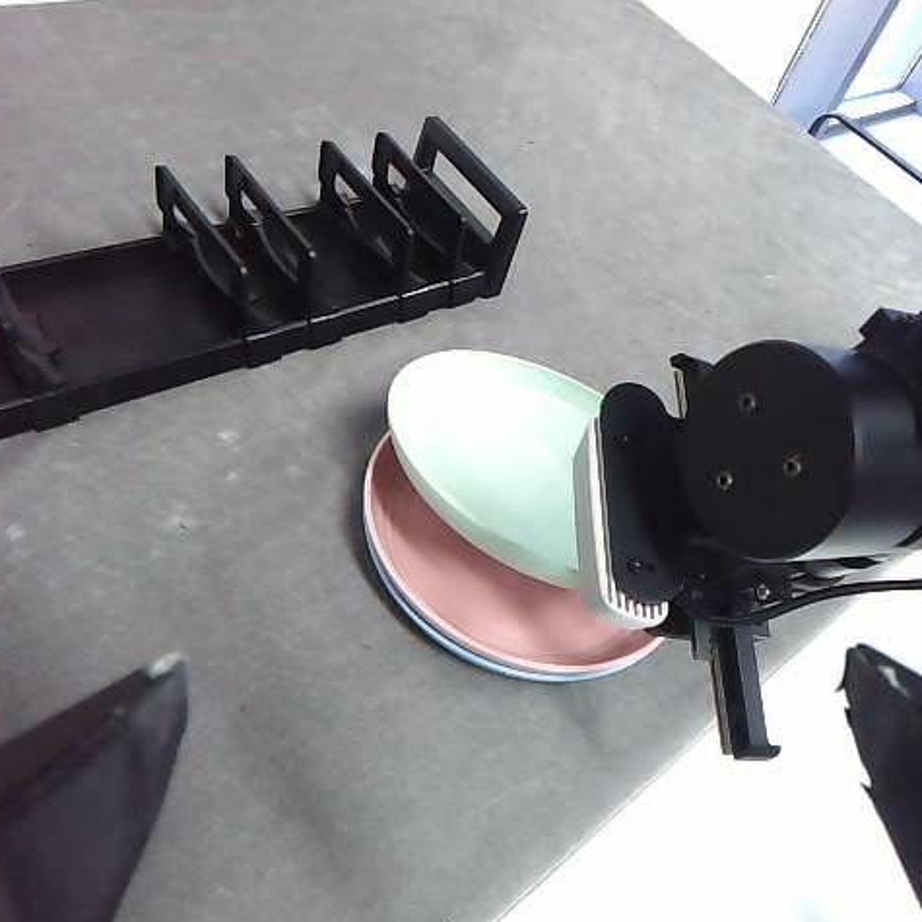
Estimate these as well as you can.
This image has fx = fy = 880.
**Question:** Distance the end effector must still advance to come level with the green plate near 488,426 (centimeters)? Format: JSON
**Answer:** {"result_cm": 38.2}

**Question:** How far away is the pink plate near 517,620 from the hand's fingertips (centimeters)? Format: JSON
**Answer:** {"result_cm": 37.8}

